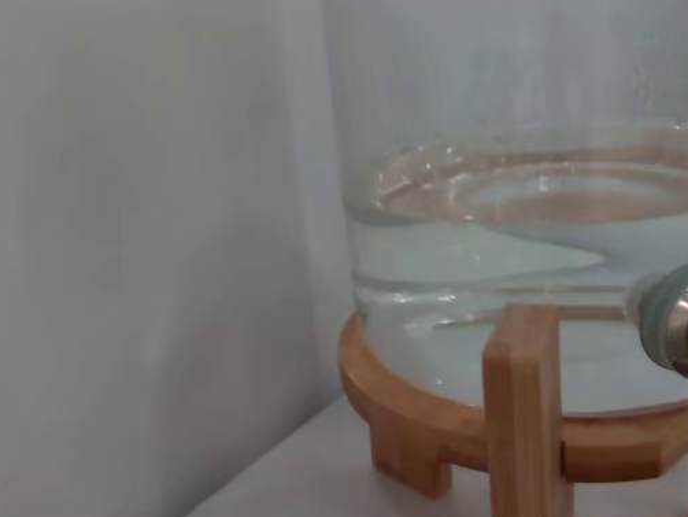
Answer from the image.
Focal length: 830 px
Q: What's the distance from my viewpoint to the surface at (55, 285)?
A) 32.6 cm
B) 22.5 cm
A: A
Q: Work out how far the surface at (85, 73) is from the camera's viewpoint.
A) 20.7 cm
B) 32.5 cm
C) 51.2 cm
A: B
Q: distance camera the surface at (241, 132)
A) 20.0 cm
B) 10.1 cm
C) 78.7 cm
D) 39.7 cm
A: D
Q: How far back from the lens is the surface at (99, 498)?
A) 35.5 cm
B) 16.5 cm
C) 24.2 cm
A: A
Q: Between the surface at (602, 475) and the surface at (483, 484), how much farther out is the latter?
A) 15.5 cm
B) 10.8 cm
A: A
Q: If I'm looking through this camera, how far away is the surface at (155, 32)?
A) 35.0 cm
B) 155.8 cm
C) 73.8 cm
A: A
